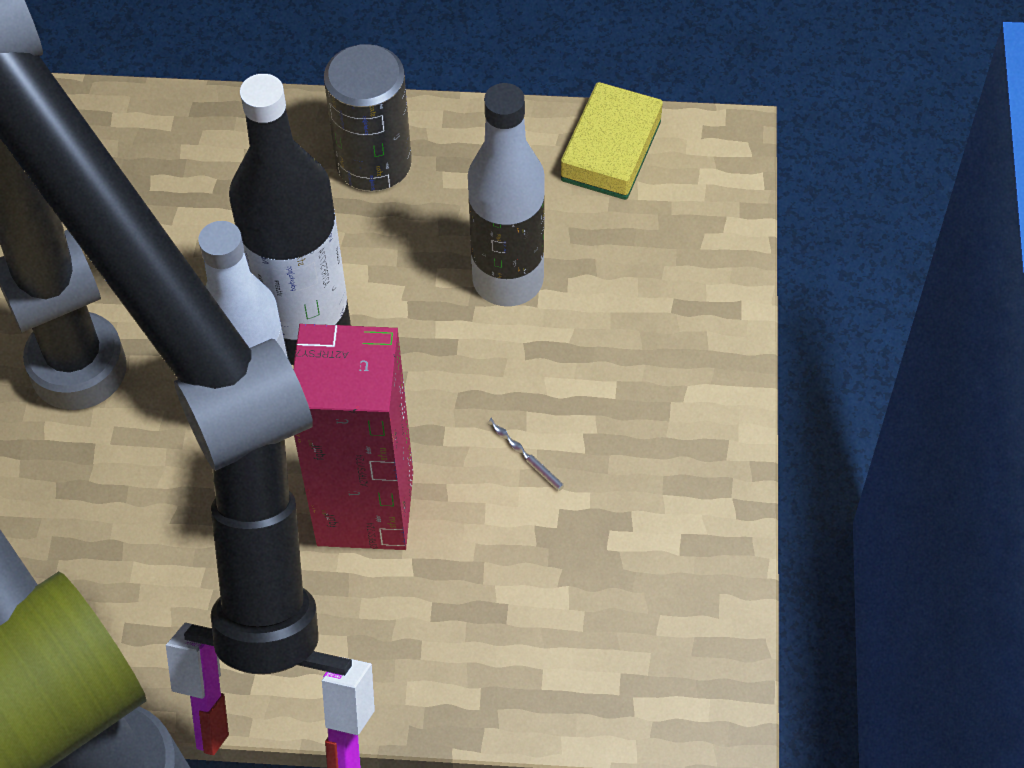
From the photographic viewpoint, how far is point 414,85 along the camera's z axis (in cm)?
279.1

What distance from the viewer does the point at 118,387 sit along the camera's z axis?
1587mm

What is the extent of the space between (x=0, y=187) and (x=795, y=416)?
1427 mm

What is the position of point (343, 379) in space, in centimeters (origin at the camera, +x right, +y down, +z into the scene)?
(-11.6, -0.3, 134.6)

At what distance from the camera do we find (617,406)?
5.176ft

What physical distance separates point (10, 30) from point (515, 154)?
490 millimetres

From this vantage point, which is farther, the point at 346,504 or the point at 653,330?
the point at 653,330

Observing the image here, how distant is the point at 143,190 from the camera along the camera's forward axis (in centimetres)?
169.6

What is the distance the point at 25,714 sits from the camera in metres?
0.752

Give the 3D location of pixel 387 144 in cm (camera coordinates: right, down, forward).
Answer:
(-10.4, -20.0, 164.0)

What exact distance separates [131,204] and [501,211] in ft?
1.458

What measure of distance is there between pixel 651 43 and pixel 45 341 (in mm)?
1494

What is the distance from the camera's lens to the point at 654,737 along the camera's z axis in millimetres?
1430

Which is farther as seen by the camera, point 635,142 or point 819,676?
point 819,676

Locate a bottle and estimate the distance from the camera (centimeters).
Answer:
[506, 204], 151.0 centimeters

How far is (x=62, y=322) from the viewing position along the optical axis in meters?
1.501

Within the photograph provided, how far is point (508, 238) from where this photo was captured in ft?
5.076

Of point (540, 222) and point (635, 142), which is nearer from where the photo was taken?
point (540, 222)
